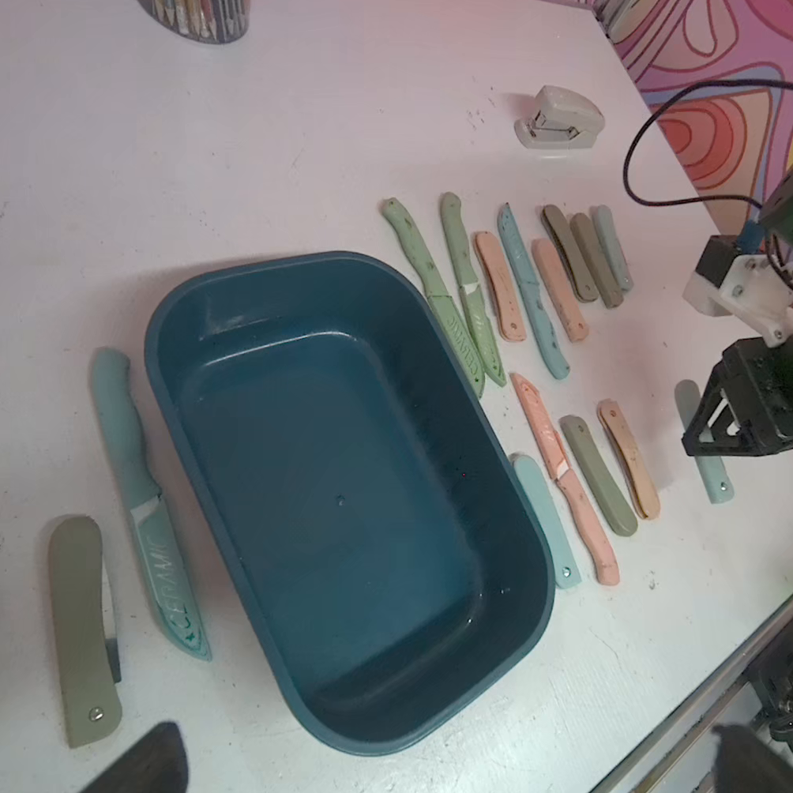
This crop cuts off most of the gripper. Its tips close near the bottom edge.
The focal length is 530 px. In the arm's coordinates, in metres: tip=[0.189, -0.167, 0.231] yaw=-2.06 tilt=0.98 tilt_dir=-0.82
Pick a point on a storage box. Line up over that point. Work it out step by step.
Storage box: at (347, 496)
Spot straight below the gripper: (258, 730)
Gap right in the image ≈ 0.034 m
Gap up in the image ≈ 0.121 m
Image right, in the arm's axes = (cos(yaw), sin(yaw)) = (cos(-2.06), sin(-2.06)) = (-0.470, -0.883)
Image up, in the arm's axes = (-sin(yaw), cos(yaw)) = (0.883, -0.470)
Move = gap right × image right + gap up × image up = 0.034 × (-0.470, -0.883) + 0.121 × (0.883, -0.470) = (0.091, -0.087) m
New position = tip + move = (0.189, -0.167) + (0.091, -0.087) = (0.280, -0.254) m
Length of the move = √(0.091² + (-0.087)²) = 0.126 m
Lined up before moving (within 0.02 m)? 0.126 ≥ 0.02, so no
